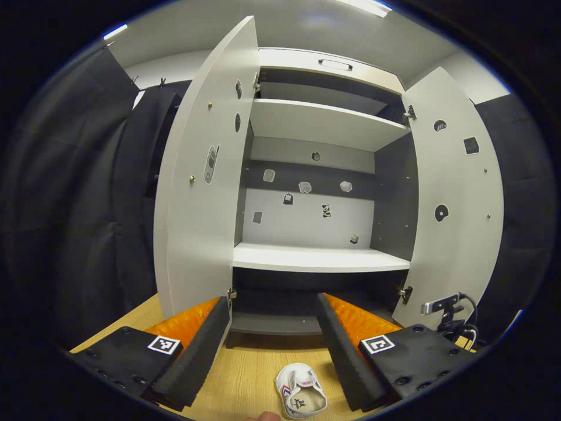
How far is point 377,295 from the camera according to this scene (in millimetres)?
508

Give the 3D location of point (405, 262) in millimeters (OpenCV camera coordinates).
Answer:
(334, 154, 396)

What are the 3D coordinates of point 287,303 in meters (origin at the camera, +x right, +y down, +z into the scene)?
(0.025, 0.325, 0.513)

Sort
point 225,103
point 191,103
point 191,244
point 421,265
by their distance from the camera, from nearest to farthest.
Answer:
point 191,103
point 191,244
point 225,103
point 421,265

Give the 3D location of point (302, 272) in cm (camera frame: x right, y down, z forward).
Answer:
(7.8, 24.6, 61.5)

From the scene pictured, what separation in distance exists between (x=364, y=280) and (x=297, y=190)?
1.538ft

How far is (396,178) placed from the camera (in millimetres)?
500

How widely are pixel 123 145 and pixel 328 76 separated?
93.7 centimetres

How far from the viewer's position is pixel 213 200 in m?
0.218

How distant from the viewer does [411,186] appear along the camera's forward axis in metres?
0.423

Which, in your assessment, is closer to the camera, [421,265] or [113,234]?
[421,265]

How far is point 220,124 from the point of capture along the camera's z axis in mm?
201

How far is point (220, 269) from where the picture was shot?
0.269 m

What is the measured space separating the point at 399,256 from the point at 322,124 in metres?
0.495

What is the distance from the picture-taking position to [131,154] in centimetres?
65.2

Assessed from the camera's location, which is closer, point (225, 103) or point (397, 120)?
point (225, 103)

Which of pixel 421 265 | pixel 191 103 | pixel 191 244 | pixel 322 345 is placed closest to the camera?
pixel 191 103

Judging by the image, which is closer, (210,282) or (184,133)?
(184,133)

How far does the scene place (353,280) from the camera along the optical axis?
627mm

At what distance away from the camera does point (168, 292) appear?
0.368 ft

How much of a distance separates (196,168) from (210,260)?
5.13 inches

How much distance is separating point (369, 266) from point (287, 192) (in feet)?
1.271

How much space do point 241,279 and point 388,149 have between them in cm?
72.7
